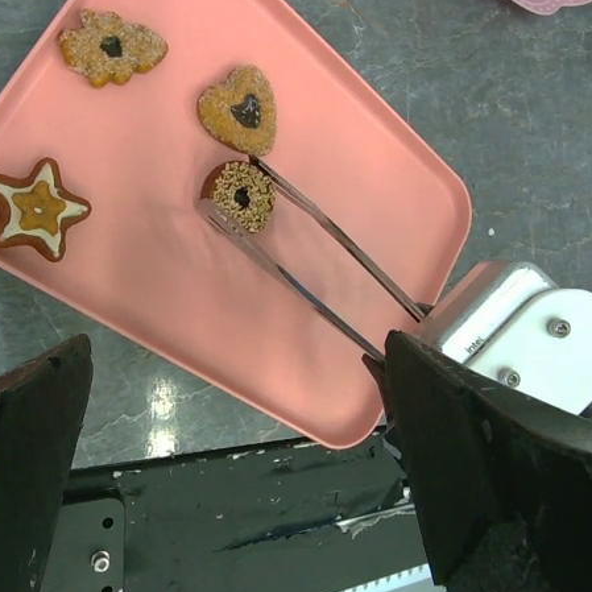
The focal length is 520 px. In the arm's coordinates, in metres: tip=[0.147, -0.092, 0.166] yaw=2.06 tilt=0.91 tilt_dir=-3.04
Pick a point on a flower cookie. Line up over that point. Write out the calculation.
Flower cookie: at (112, 48)
Spot straight below the gripper: (116, 305)
Offset right in the image ~ -0.004 m
Offset up in the image ~ 0.137 m
Image right, in the arm's axes = (cos(yaw), sin(yaw)) = (cos(2.06), sin(2.06)) = (-0.470, 0.883)
Image up, in the arm's axes = (-sin(yaw), cos(yaw)) = (-0.883, -0.470)
Move = offset right * image right + offset up * image up = -0.004 * (-0.470, 0.883) + 0.137 * (-0.883, -0.470) = (-0.119, -0.068) m
Target = tip + move = (0.147, -0.092) + (-0.119, -0.068) = (0.028, -0.160) m
Length of the move = sqrt((-0.119)**2 + (-0.068)**2) = 0.137 m
Lined up before moving (within 0.02 m)? 0.137 >= 0.02, so no
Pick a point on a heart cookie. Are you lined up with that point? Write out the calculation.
Heart cookie: at (239, 107)
Spot straight below the gripper: (116, 305)
Offset right in the image ~ 0.071 m
Offset up in the image ~ 0.115 m
Image right, in the arm's axes = (cos(yaw), sin(yaw)) = (cos(2.06), sin(2.06)) = (-0.470, 0.883)
Image up, in the arm's axes = (-sin(yaw), cos(yaw)) = (-0.883, -0.470)
Move = offset right * image right + offset up * image up = 0.071 * (-0.470, 0.883) + 0.115 * (-0.883, -0.470) = (-0.135, 0.009) m
Target = tip + move = (0.147, -0.092) + (-0.135, 0.009) = (0.012, -0.083) m
Length of the move = sqrt((-0.135)**2 + 0.009**2) = 0.135 m
Lined up (within 0.02 m)? 0.135 >= 0.02, so no
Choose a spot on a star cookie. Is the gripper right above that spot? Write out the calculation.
Star cookie: at (37, 210)
Spot straight below the gripper: (116, 305)
Offset right in the image ~ -0.043 m
Offset up in the image ~ 0.050 m
Image right, in the arm's axes = (cos(yaw), sin(yaw)) = (cos(2.06), sin(2.06)) = (-0.470, 0.883)
Image up, in the arm's axes = (-sin(yaw), cos(yaw)) = (-0.883, -0.470)
Move = offset right * image right + offset up * image up = -0.043 * (-0.470, 0.883) + 0.050 * (-0.883, -0.470) = (-0.024, -0.061) m
Target = tip + move = (0.147, -0.092) + (-0.024, -0.061) = (0.123, -0.153) m
Length of the move = sqrt((-0.024)**2 + (-0.061)**2) = 0.066 m
Lined up (within 0.02 m)? 0.066 >= 0.02, so no
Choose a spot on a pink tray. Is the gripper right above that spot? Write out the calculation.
Pink tray: at (342, 294)
Spot straight below the gripper: (116, 305)
Offset right in the image ~ 0.156 m
Offset up in the image ~ 0.001 m
Image right, in the arm's axes = (cos(yaw), sin(yaw)) = (cos(2.06), sin(2.06)) = (-0.470, 0.883)
Image up, in the arm's axes = (-sin(yaw), cos(yaw)) = (-0.883, -0.470)
Move = offset right * image right + offset up * image up = 0.156 * (-0.470, 0.883) + 0.001 * (-0.883, -0.470) = (-0.074, 0.137) m
Target = tip + move = (0.147, -0.092) + (-0.074, 0.137) = (0.073, 0.045) m
Length of the move = sqrt((-0.074)**2 + 0.137**2) = 0.156 m
Lined up (within 0.02 m)? 0.156 >= 0.02, so no
